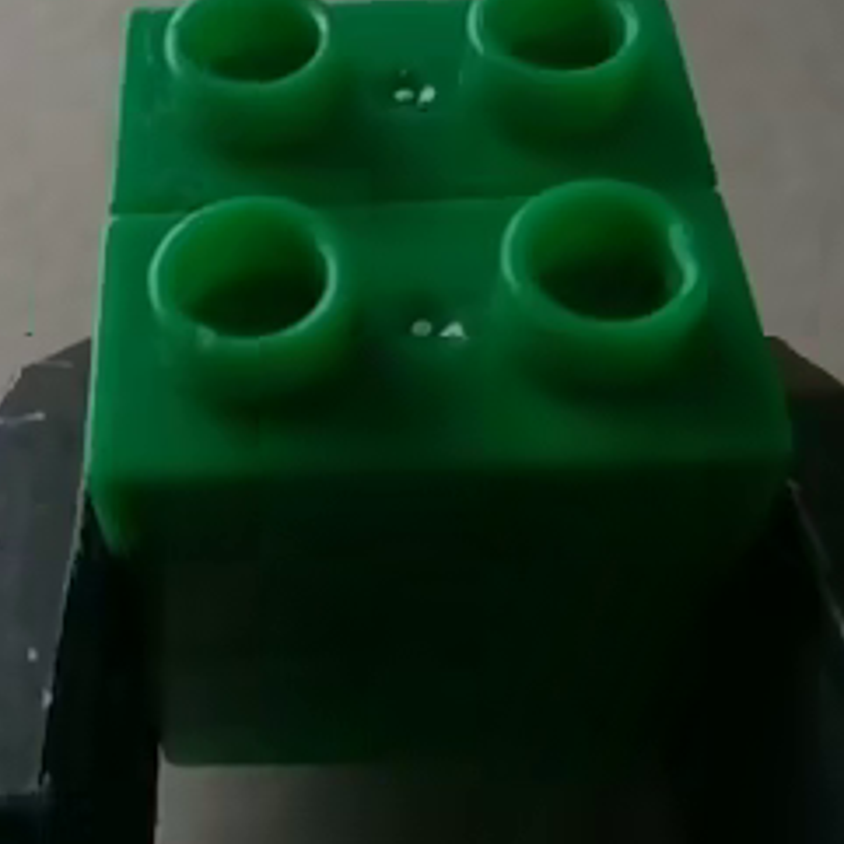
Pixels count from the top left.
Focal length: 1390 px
I'm curious how wide the green cube is. Roughly is fine. Tell me briefly. The green cube: about 3 cm.
If I'm looking through this camera, how far away is the green cube? Roughly is fine. Tell me briefly. Close to 6 cm.
